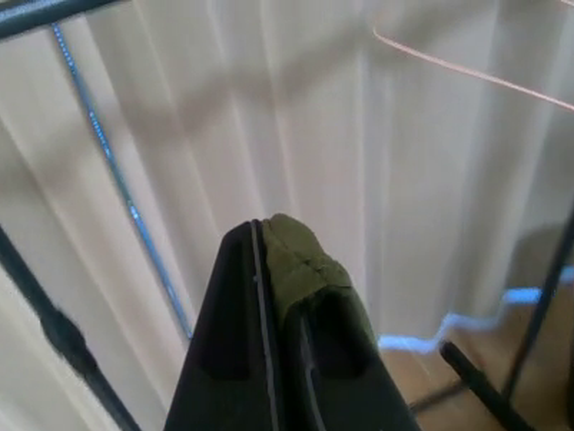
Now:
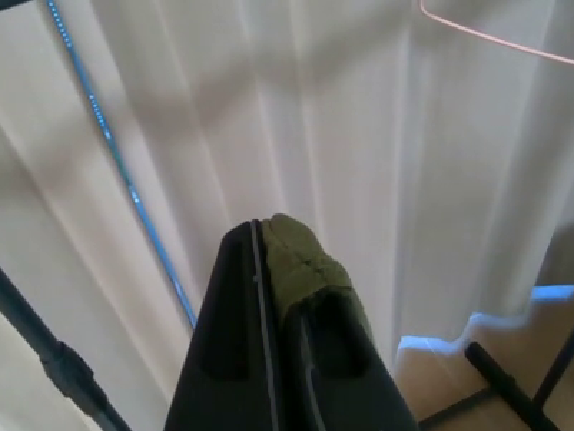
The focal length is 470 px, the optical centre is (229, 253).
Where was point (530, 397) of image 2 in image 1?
[500, 393]
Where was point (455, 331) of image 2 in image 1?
[431, 331]
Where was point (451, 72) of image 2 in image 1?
[409, 88]
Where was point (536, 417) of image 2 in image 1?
[505, 411]
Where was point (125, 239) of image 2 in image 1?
[117, 234]
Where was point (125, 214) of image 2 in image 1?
[117, 210]
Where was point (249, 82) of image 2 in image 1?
[226, 95]
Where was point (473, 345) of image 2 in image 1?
[448, 345]
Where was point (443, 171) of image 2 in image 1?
[408, 178]
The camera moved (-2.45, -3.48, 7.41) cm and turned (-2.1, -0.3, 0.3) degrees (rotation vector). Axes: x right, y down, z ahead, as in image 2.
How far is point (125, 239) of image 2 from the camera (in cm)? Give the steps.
Match in image 1: (117, 234)
Lens distortion: small
Without the rotation = (117, 234) rotated by (2.1, 0.3, -0.3) degrees = (119, 217)
Shift in y = 217 - 239 = -22 px
Pixels from centre = 217 - 253 = -36 px
Depth = (focal length * move down - pixels from centre * move ahead) / shift = (470 * (-3.48) - (-36) * 7.41) / (-22) = (-1635.6 - (-266.76)) / (-22) = -1368.84 / (-22) = 62.2 cm
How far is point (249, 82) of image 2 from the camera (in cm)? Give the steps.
Match in image 1: (226, 95)
Lens distortion: small
Without the rotation = (226, 95) rotated by (2.1, 0.3, -0.3) degrees = (228, 76)
Shift in x = 228 - 249 = -21 px
Pixels from centre = 228 - 229 = -1 px
Depth = (focal length * move right - pixels from centre * move ahead) / shift = (470 * (-2.45) - (-1) * 7.41) / (-21) = (-1151.5 - (-7.41)) / (-21) = -1144.09 / (-21) = 54.5 cm
